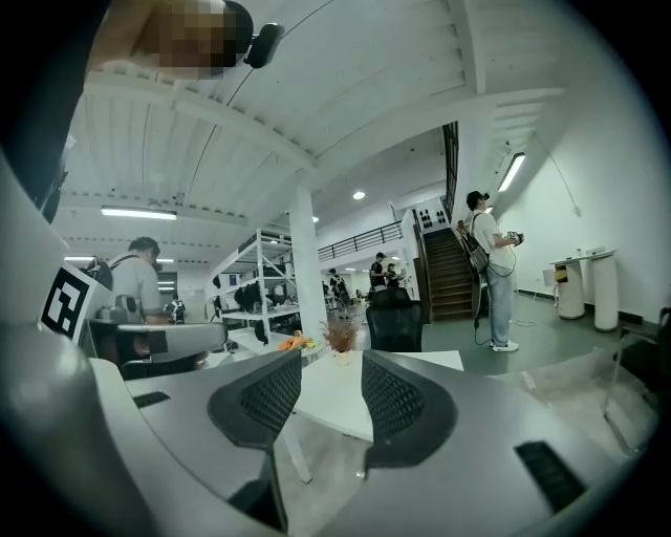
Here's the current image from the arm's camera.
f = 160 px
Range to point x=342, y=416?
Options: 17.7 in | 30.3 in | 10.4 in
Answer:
17.7 in
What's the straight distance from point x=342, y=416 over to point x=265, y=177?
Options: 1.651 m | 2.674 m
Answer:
2.674 m
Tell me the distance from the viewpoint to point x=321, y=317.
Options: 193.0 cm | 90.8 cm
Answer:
193.0 cm
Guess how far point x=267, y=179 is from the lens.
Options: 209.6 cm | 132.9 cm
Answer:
209.6 cm
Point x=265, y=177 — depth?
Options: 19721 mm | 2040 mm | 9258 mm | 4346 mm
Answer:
2040 mm
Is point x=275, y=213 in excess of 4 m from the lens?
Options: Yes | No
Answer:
No
